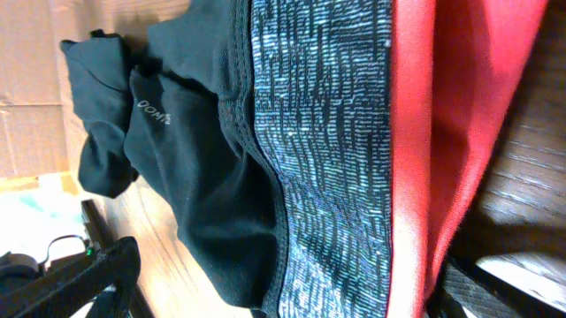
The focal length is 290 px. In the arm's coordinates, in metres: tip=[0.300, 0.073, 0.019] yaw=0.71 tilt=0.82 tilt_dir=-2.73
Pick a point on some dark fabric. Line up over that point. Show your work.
Dark fabric: at (193, 140)
Going straight down, the gripper lands at: (339, 230)
Offset right in the image ≈ -0.075 m
Offset up in the image ≈ 0.032 m
Image right, in the arm's axes = (cos(yaw), sin(yaw)) = (cos(0.71), sin(0.71)) = (0.758, 0.652)
Image up, in the arm's axes = (-sin(yaw), cos(yaw)) = (-0.652, 0.758)
Move = offset right × image right + offset up × image up = -0.075 × (0.758, 0.652) + 0.032 × (-0.652, 0.758) = (-0.078, -0.025) m
Target = tip + move = (0.300, 0.073) + (-0.078, -0.025) = (0.222, 0.048) m
Distance to move = √((-0.078)² + (-0.025)²) = 0.082 m
Lined up before the move (within 0.02 m)? 0.082 ≥ 0.02, so no
